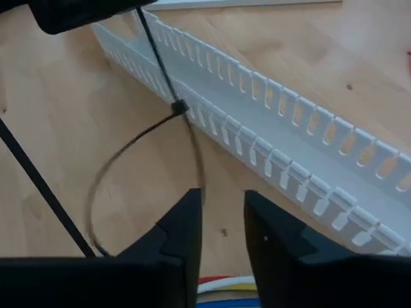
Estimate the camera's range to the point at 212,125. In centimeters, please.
Approximately 23.8 centimeters
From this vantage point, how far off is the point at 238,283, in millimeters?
Approximately 182 millimeters
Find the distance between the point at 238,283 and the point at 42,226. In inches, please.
Approximately 6.7 inches
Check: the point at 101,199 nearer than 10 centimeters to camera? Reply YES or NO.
NO
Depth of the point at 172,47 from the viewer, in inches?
Approximately 12.3 inches
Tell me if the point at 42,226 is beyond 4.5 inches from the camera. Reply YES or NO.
YES
